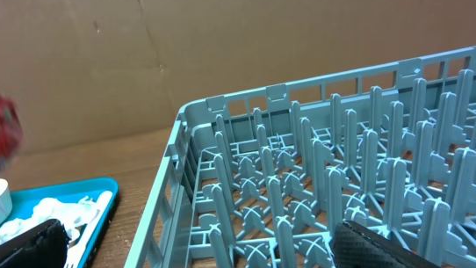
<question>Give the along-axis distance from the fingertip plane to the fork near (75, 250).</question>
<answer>18.4 cm</answer>
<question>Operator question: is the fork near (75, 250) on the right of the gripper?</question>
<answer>no</answer>
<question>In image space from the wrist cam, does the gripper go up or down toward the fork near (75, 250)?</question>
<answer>down</answer>
